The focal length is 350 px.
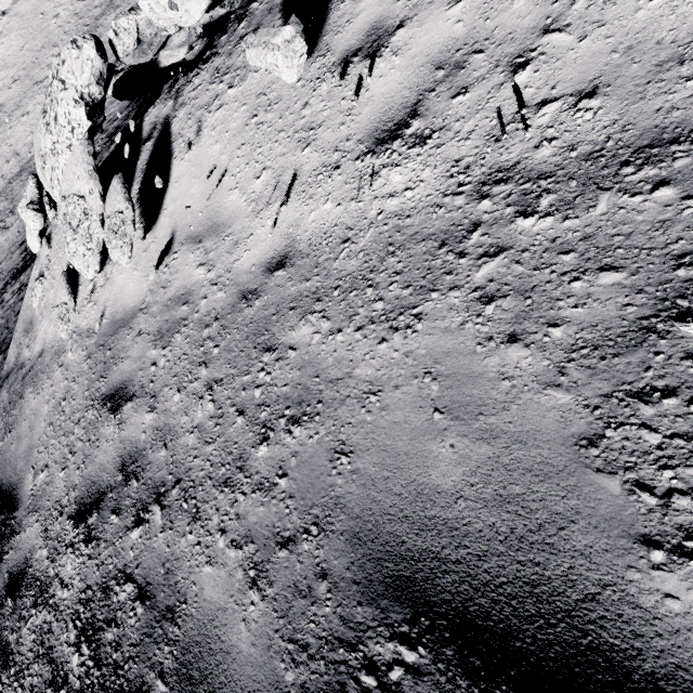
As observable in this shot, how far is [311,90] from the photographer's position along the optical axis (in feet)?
10.9

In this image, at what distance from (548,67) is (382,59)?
55.5 inches

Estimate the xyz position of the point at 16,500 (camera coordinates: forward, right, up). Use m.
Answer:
(4.16, -3.96, -1.85)

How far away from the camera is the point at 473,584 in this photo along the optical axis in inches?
54.6

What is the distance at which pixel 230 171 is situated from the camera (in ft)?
12.4

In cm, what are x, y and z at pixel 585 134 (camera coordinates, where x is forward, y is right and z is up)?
(188, 130, 115)

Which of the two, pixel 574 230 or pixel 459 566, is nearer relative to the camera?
pixel 459 566

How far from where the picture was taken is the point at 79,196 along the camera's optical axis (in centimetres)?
475

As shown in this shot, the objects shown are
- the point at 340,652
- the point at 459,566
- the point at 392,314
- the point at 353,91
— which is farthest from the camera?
the point at 353,91

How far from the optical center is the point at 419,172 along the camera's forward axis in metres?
2.42

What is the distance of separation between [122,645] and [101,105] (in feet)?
19.8

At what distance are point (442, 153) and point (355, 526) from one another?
2.38 metres

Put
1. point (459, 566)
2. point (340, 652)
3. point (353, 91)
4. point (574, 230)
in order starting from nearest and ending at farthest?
point (459, 566), point (340, 652), point (574, 230), point (353, 91)

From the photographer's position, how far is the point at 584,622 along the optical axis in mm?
1183

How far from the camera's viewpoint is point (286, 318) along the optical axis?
2654 millimetres

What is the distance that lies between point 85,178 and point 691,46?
6102mm

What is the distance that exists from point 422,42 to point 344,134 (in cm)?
86

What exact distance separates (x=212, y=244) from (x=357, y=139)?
181cm

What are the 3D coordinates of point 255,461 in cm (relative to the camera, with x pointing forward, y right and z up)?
(226, -60, -75)

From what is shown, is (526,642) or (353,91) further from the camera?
(353,91)

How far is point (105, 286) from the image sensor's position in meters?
4.88

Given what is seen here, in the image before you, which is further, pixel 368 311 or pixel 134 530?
pixel 134 530

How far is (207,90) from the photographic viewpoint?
4551 mm
